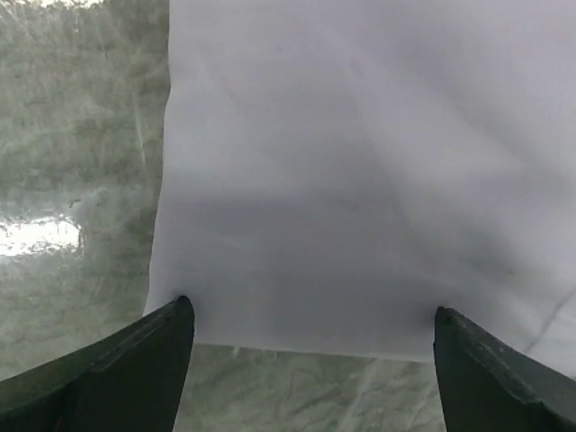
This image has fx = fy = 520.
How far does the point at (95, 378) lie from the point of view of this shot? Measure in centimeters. 9.2 cm
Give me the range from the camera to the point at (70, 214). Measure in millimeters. 155 mm
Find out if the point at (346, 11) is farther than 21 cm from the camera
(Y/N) N
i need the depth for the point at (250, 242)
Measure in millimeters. 147 mm
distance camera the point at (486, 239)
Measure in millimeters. 139 mm
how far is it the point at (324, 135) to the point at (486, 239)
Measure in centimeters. 5.2 cm
